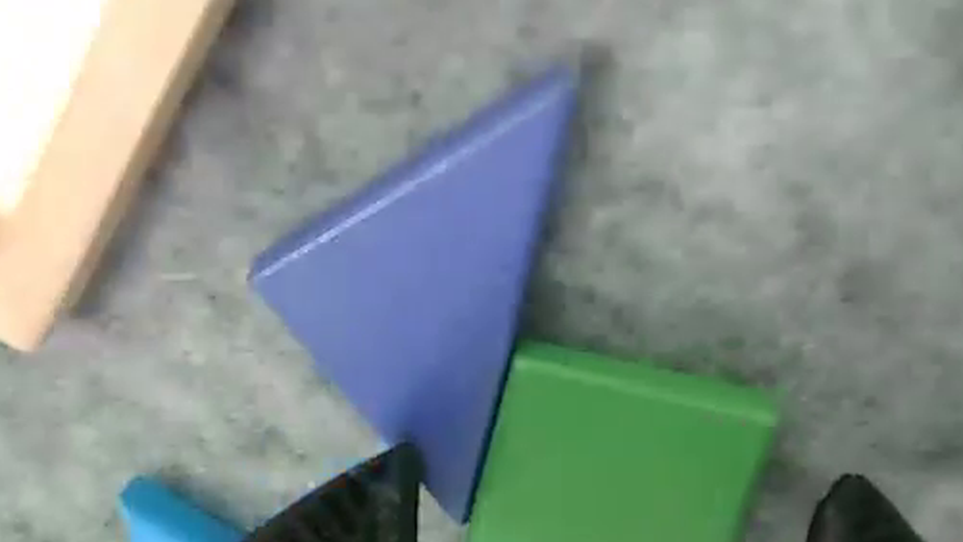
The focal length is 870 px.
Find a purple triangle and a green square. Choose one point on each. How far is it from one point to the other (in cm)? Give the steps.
Purple triangle: pixel (421, 285), depth ~ 10.3 cm
Green square: pixel (623, 475), depth ~ 11.1 cm
Difference in the image plane ~ 3.5 cm
Depth difference = 11.1 - 10.3 = 0.8 cm
Straight-line distance = sqrt(difference in the image plane**2 + depth difference**2) = sqrt(3.5**2 + 0.8**2) = 3.6 cm
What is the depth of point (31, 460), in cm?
12.9
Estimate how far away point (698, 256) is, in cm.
10.7
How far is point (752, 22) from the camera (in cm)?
9.4
